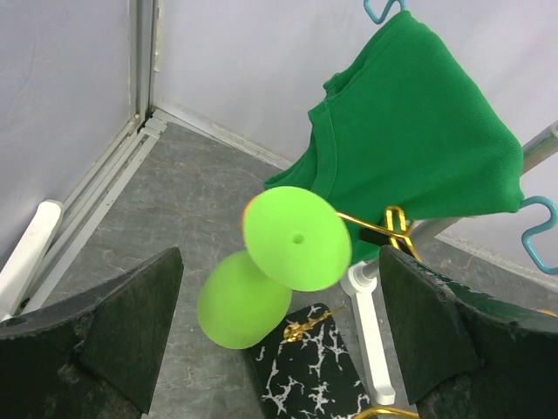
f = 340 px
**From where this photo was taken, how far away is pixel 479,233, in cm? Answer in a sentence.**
In this image, the depth of pixel 479,233 is roughly 69.1 centimeters.

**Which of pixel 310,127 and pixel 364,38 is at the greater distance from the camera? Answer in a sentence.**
Given pixel 310,127 and pixel 364,38, the farther one from the lens is pixel 310,127.

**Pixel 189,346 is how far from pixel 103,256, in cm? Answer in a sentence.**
In the real scene, pixel 103,256 and pixel 189,346 are separated by 17.3 centimeters, point to point.

